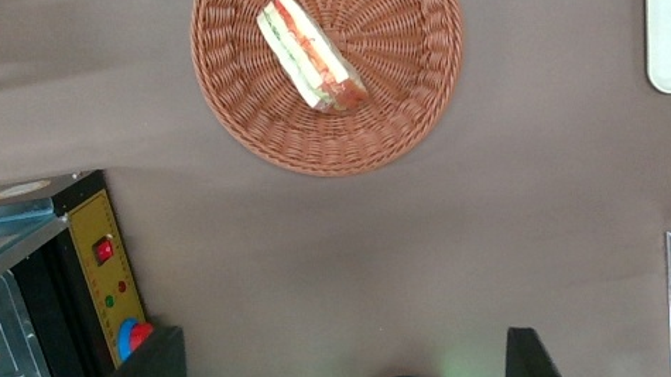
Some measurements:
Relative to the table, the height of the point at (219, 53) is 3.3 centimeters.
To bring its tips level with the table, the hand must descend 51.5 centimeters.
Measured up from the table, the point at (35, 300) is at 12.5 centimeters.
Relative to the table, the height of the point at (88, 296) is 11.4 centimeters.
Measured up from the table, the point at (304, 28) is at 7.9 centimeters.
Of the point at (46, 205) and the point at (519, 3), the point at (519, 3) is lower.
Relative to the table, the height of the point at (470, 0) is 0.0 centimeters.
